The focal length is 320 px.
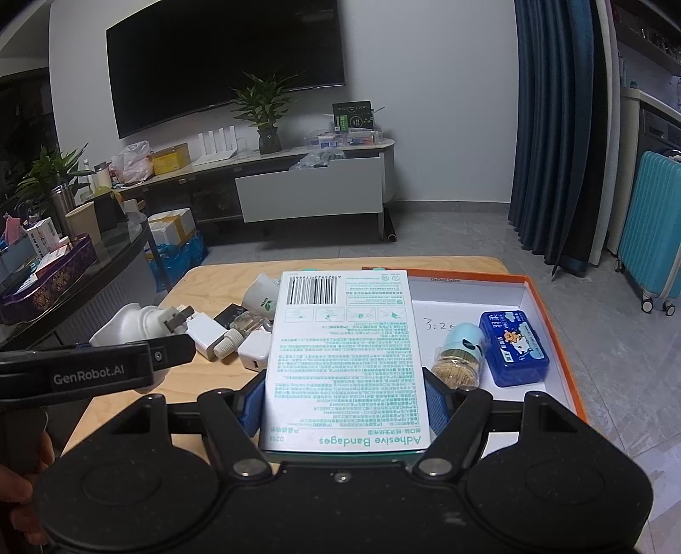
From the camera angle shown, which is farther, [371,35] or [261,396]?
[371,35]

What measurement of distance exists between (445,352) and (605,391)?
2.508ft

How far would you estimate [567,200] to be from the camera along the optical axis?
957 mm

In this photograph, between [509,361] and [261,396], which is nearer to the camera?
[261,396]

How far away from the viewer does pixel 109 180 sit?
1.347 m

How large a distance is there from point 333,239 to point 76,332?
120.3cm

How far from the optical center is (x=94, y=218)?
2.000ft

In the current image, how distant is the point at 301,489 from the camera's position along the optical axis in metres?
0.050

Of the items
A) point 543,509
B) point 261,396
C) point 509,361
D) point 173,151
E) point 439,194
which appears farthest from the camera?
point 439,194

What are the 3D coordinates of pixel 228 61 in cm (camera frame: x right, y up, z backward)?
(-57.9, 119.7, -119.5)

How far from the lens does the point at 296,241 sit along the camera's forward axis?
1.536 meters

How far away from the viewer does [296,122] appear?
146.3 cm

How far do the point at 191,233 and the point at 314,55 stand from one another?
105.8 centimetres

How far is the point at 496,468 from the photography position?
0.051 meters

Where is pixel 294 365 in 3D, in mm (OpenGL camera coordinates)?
(-19, -26, -122)

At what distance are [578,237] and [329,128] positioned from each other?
4.241ft

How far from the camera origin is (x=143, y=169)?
1328 millimetres

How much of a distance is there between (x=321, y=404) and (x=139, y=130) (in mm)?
2030

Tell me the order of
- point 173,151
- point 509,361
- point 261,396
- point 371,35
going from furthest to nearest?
1. point 173,151
2. point 371,35
3. point 509,361
4. point 261,396

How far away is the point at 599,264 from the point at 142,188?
7.610 ft

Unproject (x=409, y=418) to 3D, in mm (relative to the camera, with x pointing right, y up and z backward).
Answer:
(24, -43, -106)

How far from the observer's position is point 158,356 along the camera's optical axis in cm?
14.7

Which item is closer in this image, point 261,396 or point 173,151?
point 261,396
